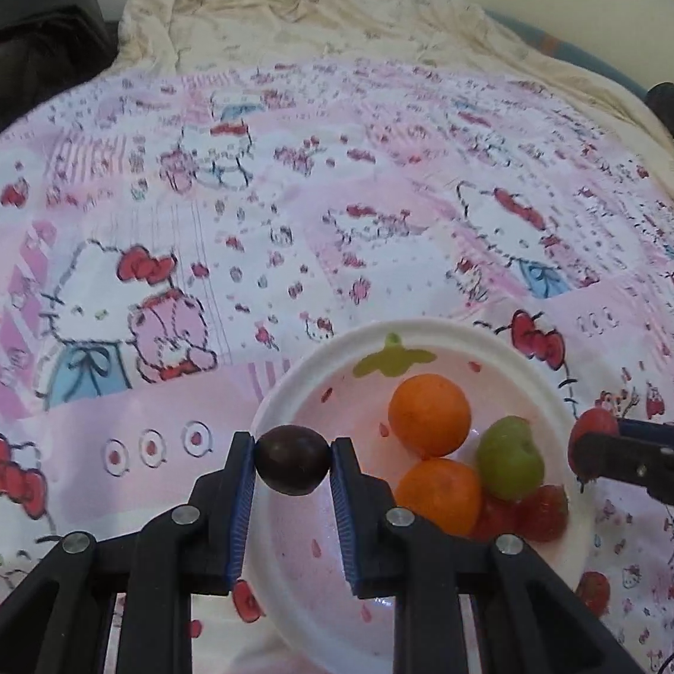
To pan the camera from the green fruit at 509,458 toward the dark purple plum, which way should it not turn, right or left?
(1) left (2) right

(2)

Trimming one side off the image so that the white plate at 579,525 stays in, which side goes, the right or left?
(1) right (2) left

(2)

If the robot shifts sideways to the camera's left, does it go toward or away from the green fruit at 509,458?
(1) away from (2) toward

(1)

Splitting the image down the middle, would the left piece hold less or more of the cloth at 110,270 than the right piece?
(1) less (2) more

(2)

